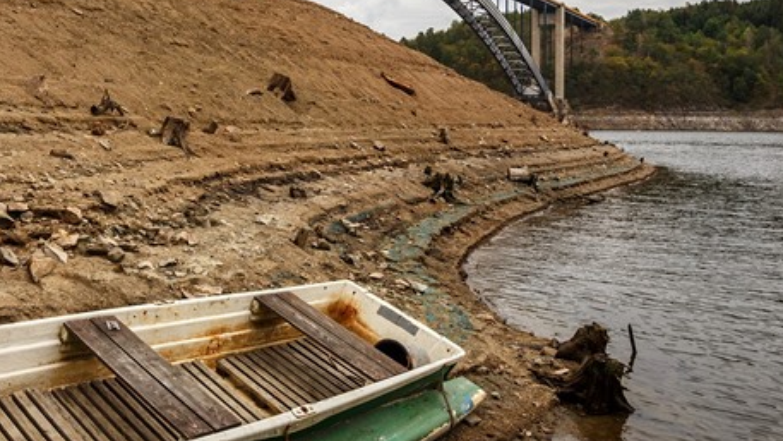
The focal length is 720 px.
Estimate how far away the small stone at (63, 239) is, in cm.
830.5
